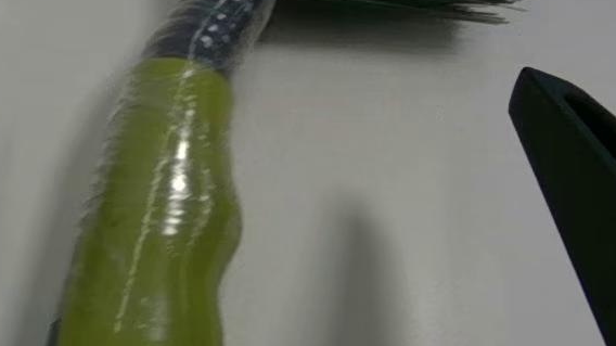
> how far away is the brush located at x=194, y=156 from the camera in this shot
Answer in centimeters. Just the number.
12.3
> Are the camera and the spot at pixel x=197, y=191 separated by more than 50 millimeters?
yes
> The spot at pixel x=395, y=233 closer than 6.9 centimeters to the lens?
no
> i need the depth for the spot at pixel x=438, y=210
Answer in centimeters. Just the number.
17.0
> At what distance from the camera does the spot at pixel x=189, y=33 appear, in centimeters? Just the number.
13.5
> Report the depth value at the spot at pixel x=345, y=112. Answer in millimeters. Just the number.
175
